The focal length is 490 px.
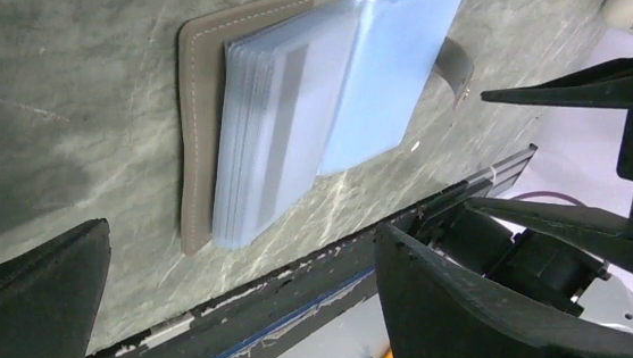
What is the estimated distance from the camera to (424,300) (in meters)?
0.107

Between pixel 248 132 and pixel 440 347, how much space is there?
9.6 cm

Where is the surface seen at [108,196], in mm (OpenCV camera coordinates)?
(-71, 6, 161)

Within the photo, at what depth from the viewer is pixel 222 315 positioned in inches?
11.34

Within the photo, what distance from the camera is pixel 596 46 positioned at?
0.652 m

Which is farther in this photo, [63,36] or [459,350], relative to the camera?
[63,36]

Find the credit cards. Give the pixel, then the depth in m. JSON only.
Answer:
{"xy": [281, 108], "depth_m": 0.172}

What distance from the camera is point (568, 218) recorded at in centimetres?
23.8

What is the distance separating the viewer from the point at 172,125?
0.539ft

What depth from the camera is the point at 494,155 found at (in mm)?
590

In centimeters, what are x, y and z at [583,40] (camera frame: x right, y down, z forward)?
(29.5, -15.5, 57.8)

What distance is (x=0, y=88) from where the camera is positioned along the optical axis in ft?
0.366

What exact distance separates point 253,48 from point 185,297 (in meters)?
0.145

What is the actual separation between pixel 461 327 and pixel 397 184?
0.299m

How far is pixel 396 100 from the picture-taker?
0.253 m

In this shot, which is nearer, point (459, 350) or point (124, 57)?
point (459, 350)

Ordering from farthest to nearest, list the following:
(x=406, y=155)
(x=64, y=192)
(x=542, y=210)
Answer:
(x=406, y=155)
(x=542, y=210)
(x=64, y=192)

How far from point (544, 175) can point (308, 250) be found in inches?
22.94
